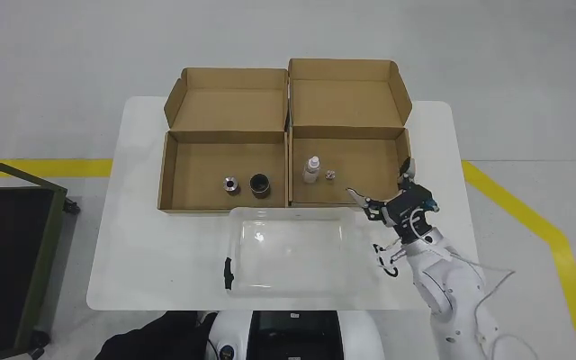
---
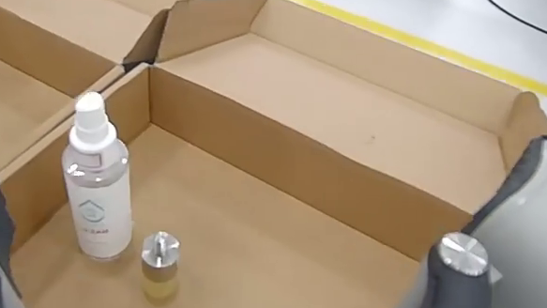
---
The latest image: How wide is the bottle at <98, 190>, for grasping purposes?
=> about 1.5 inches
